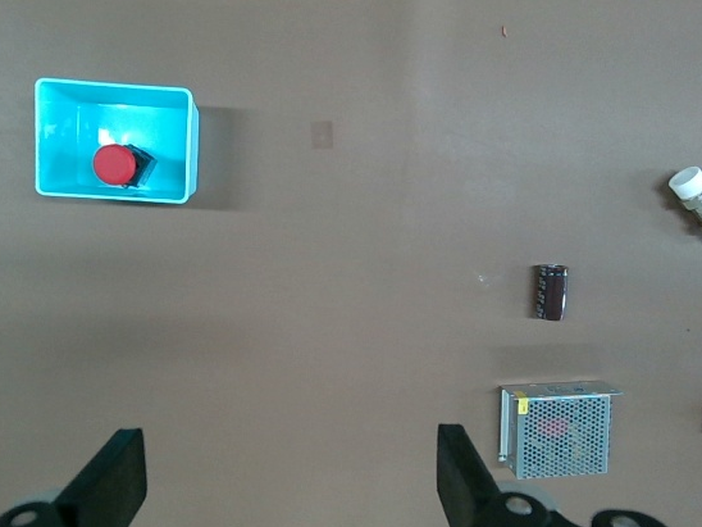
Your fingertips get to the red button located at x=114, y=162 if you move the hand 7.3 inches left, 4.6 inches up and 12.1 inches forward.
